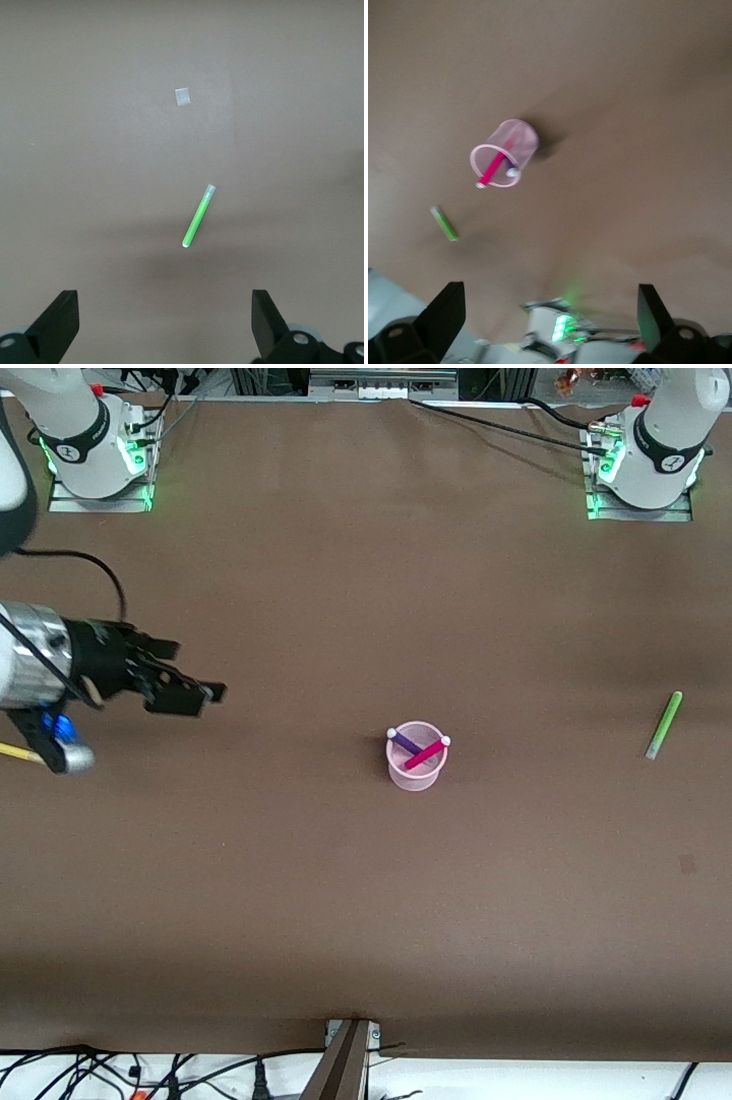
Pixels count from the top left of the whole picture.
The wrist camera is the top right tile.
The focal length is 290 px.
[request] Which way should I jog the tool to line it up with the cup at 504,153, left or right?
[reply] left
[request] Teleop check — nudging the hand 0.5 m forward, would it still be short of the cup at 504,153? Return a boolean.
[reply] false
